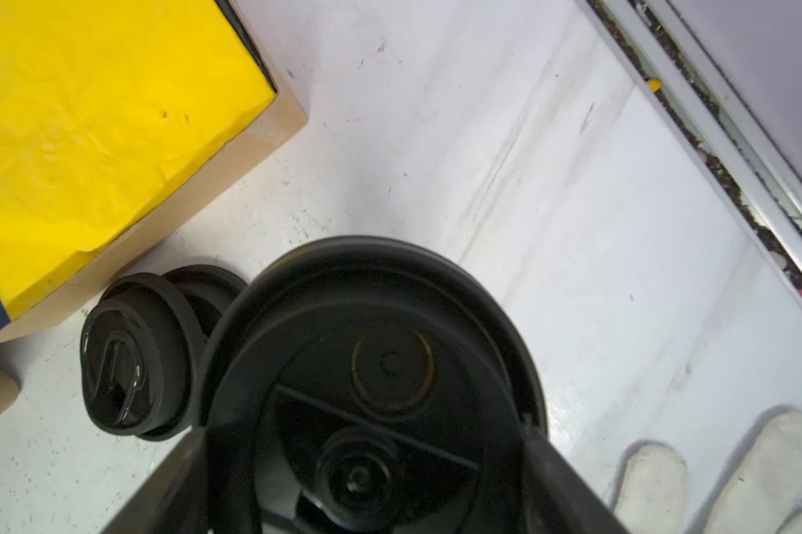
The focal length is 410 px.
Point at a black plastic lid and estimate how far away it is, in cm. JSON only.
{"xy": [368, 368], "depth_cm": 8.8}
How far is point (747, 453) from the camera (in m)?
0.22
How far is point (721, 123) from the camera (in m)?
0.24
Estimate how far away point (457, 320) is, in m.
0.09
